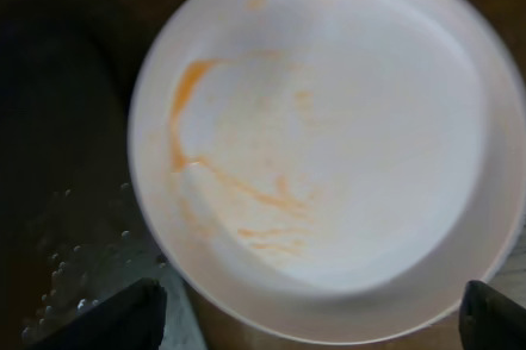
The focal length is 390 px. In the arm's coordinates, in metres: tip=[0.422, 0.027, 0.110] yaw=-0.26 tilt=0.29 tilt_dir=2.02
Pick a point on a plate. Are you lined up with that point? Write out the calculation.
Plate: at (330, 133)
Where the gripper would land: (353, 178)
Gap right in the picture ≈ -0.012 m
Gap up in the picture ≈ 0.024 m
Picture right, in the arm's axes = (cos(yaw), sin(yaw)) = (cos(-0.26), sin(-0.26)) = (0.966, -0.257)
Picture up, in the arm's axes = (-sin(yaw), cos(yaw)) = (0.257, 0.966)
Move = gap right × picture right + gap up × picture up = -0.012 × (0.966, -0.257) + 0.024 × (0.257, 0.966) = (-0.005, 0.026) m
Target = tip + move = (0.422, 0.027) + (-0.005, 0.026) = (0.417, 0.053) m
Distance to move = √((-0.005)² + 0.026²) = 0.026 m
Lined up (within 0.02 m)? 0.026 ≥ 0.02, so no
